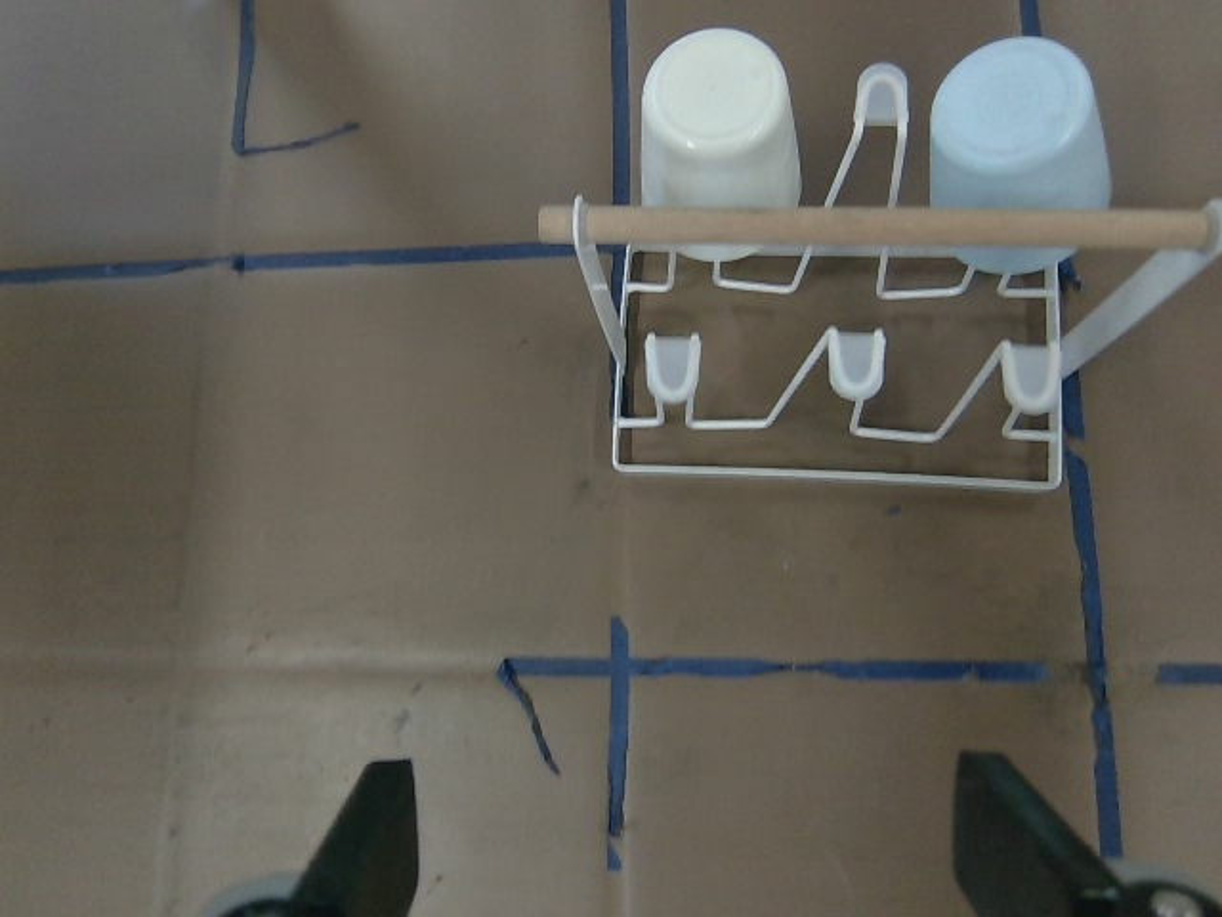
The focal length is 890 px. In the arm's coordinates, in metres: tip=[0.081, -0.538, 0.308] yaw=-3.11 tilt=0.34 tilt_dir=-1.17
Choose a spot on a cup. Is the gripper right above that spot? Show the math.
Cup: pixel (718, 138)
Spot straight below the gripper: (721, 691)
Error right in the picture ≈ 0.013 m
Error up in the picture ≈ 0.228 m
Picture right, in the arm's axes = (cos(yaw), sin(yaw)) = (cos(-3.11), sin(-3.11)) = (-1.000, -0.032)
Picture up, in the arm's axes = (-sin(yaw), cos(yaw)) = (0.032, -1.000)
Move = error right × picture right + error up × picture up = 0.013 × (-1.000, -0.032) + 0.228 × (0.032, -1.000) = (-0.006, -0.228) m
New position = tip + move = (0.081, -0.538) + (-0.006, -0.228) = (0.075, -0.766) m
Distance to move = √((-0.006)² + (-0.228)²) = 0.228 m
Lined up (within 0.02 m)? 0.228 ≥ 0.02, so no
